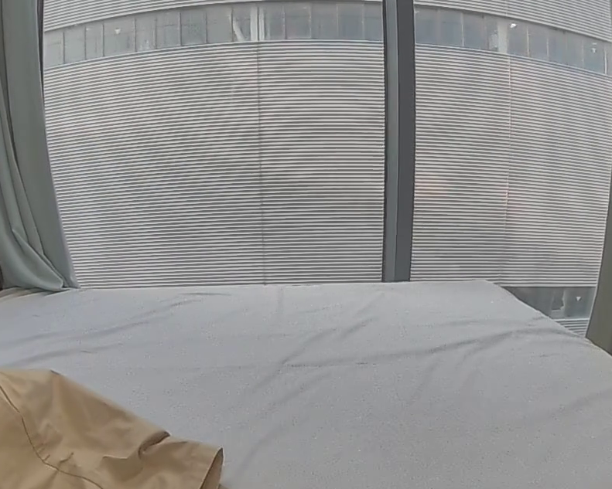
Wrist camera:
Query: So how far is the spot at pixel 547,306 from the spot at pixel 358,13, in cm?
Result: 141.6 cm
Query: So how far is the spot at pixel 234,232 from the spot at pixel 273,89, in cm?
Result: 56.2 cm
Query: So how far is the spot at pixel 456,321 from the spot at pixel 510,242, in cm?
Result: 67.3 cm
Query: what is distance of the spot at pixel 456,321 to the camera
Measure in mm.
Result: 1049 mm
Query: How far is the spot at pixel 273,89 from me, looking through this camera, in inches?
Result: 58.9 in
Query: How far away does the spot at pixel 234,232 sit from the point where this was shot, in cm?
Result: 155.3 cm
